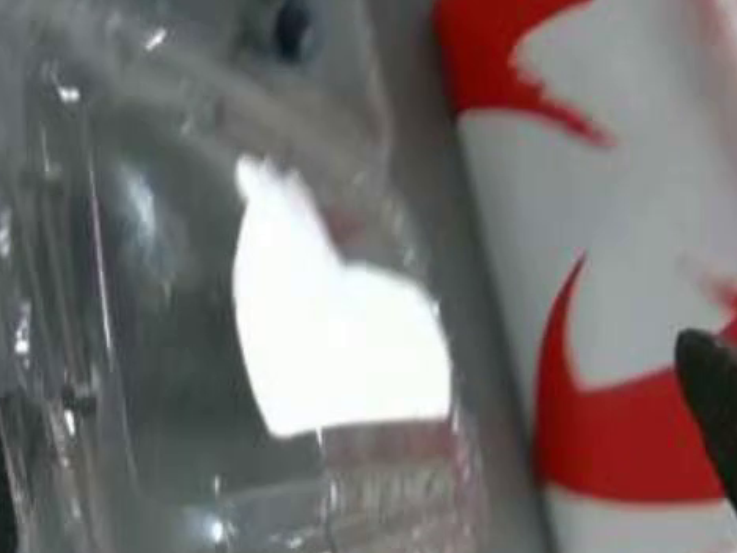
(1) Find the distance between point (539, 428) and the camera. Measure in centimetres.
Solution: Point (539, 428) sits 42.3 centimetres from the camera.
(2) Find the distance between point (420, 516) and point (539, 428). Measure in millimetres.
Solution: The distance separating point (420, 516) and point (539, 428) is roughly 166 millimetres.
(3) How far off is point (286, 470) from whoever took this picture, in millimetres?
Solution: The distance between the lens and point (286, 470) is 210 millimetres.
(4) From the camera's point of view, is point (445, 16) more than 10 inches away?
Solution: Yep.
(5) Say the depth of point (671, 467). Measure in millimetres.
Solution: From the lens, point (671, 467) is about 386 millimetres away.
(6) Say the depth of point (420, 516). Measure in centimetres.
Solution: In camera coordinates, point (420, 516) has a depth of 27.5 centimetres.
